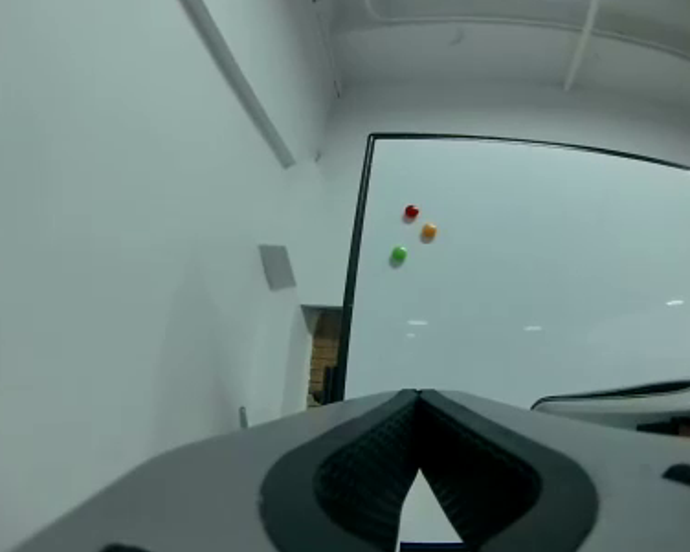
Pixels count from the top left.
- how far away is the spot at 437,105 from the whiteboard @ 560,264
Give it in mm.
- 1563 millimetres
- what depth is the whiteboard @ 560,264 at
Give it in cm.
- 44.1 centimetres
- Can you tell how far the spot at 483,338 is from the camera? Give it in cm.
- 44.4 centimetres
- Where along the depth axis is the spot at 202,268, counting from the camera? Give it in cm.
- 96.1 centimetres
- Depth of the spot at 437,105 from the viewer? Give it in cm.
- 153.9 centimetres
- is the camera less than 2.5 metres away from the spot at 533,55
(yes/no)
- yes
